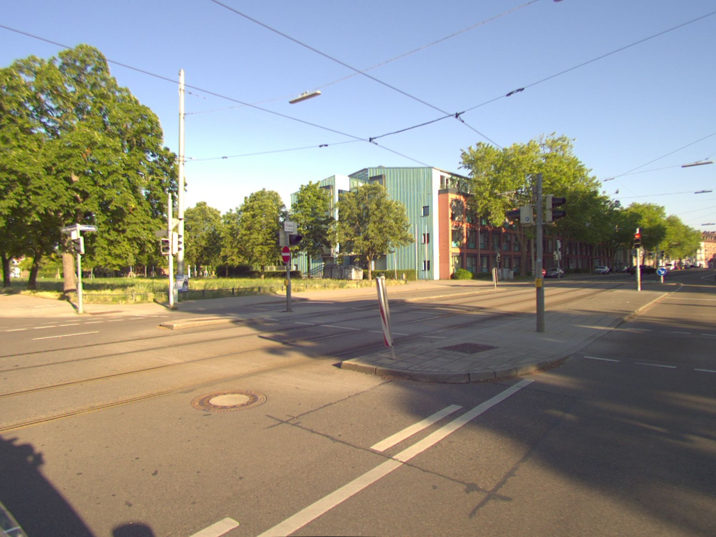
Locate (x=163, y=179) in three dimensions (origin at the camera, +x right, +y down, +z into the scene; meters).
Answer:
(-10.67, -4.73, 23.80)

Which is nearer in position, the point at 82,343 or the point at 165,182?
the point at 82,343

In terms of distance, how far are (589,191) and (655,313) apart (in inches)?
1835

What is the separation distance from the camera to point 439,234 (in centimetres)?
5476

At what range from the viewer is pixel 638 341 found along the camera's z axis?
31.2ft

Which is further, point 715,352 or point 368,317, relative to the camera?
point 368,317

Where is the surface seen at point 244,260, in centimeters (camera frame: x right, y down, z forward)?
(-1474, -98, 5706)

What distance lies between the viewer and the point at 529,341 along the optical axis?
924 cm

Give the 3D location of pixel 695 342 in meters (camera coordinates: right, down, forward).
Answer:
(6.82, 1.45, 9.51)

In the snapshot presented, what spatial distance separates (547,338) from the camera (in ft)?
31.6

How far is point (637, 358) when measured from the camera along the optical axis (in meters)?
7.73

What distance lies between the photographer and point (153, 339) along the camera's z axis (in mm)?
9766

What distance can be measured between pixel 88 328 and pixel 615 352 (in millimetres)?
12813

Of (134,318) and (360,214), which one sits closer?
(134,318)

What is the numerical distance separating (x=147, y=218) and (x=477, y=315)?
1776cm

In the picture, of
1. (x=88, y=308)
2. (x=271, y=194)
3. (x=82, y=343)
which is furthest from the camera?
(x=271, y=194)

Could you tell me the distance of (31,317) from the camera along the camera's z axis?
15718 millimetres

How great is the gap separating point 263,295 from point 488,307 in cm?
1369

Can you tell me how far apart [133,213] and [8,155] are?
7.48 metres

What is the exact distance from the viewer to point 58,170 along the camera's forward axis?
21348 millimetres

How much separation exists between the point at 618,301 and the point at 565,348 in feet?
39.1

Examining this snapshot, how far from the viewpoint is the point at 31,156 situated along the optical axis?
1882 cm

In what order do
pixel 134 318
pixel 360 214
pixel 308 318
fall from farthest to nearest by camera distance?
pixel 360 214 > pixel 134 318 > pixel 308 318
